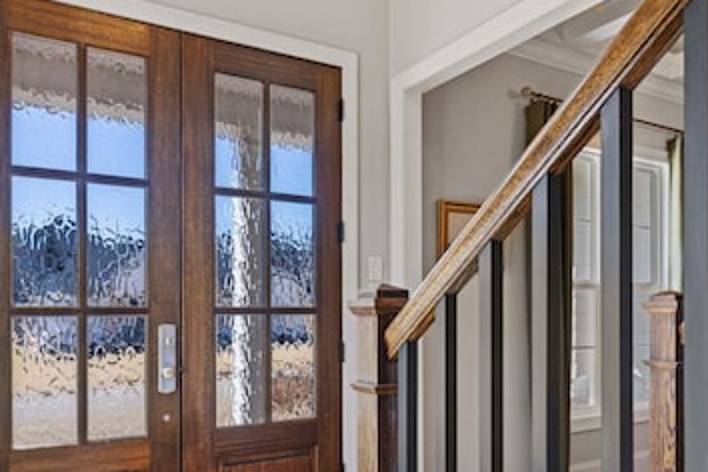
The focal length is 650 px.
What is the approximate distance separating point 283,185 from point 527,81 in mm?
1756

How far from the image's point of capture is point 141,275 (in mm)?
2547

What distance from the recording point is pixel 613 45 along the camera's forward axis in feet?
2.80

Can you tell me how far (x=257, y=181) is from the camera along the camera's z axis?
286 centimetres

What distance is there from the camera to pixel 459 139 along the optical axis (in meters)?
3.59

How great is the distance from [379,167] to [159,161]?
1.07 m

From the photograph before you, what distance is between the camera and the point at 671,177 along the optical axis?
457 centimetres

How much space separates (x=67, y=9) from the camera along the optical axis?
2534mm

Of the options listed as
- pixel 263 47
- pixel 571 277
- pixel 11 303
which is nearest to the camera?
pixel 11 303

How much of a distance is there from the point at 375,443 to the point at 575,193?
314 cm

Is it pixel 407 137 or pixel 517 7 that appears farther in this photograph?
pixel 407 137

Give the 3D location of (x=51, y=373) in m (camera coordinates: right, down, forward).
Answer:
(-1.14, 0.52, 2.35)

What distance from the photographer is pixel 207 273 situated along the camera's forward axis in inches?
106

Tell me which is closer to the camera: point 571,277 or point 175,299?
point 175,299

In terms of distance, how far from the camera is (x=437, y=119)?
3.53 metres

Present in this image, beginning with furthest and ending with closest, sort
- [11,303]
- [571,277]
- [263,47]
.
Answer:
[571,277], [263,47], [11,303]

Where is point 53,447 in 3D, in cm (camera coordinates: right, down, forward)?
(-113, 79, 232)

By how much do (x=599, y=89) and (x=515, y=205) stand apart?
0.21 m

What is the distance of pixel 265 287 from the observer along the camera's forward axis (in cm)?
283

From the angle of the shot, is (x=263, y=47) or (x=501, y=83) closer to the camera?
(x=263, y=47)

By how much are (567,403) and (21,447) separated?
108 inches

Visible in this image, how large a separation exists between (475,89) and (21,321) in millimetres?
2573

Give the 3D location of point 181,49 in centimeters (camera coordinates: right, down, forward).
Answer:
(-71, -76, 275)
